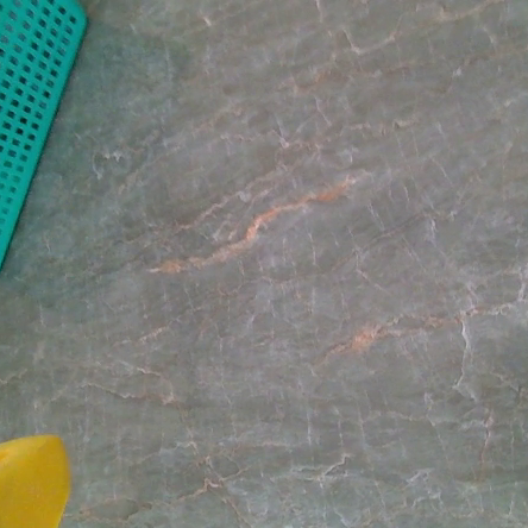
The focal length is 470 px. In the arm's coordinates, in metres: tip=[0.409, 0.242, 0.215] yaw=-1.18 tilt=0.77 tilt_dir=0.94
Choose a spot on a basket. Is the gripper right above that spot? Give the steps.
Basket: pixel (14, 50)
Spot straight below the gripper: (453, 397)
Error right in the picture ≈ -0.326 m
Error up in the picture ≈ 0.278 m
Picture right, in the arm's axes = (cos(yaw), sin(yaw)) = (cos(-1.18), sin(-1.18)) = (0.381, -0.925)
Picture up, in the arm's axes = (-sin(yaw), cos(yaw)) = (0.925, 0.381)
Move = error right × picture right + error up × picture up = -0.326 × (0.381, -0.925) + 0.278 × (0.925, 0.381) = (0.133, 0.407) m
New position = tip + move = (0.409, 0.242) + (0.133, 0.407) = (0.542, 0.649) m
Distance to move = √(0.133² + 0.407²) = 0.428 m
Lined up (within 0.02 m)? 0.428 ≥ 0.02, so no
